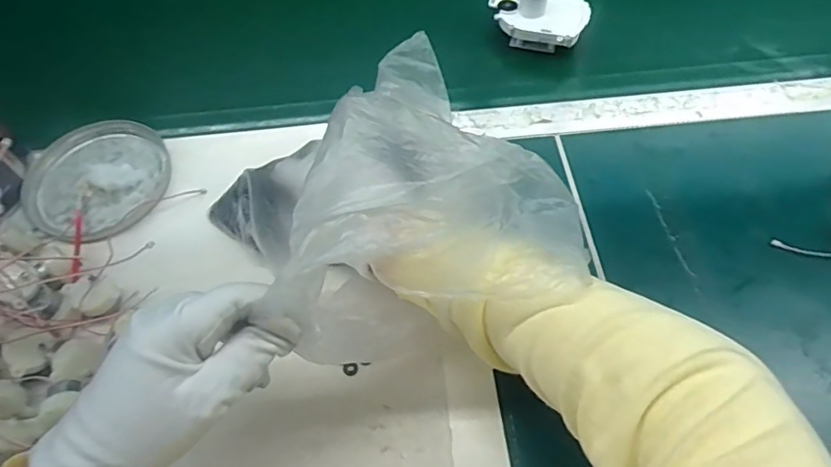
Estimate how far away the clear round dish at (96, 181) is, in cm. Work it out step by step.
Edges: (23, 181), (170, 181)
Actual span: about 13.9 cm
Span in pixels = 170 - 23 = 147 px
Focal length: about 540 px
Distance from the camera = focal length * actual span / span in pixels = 540 * 13.9 / 147 = 51.1 cm
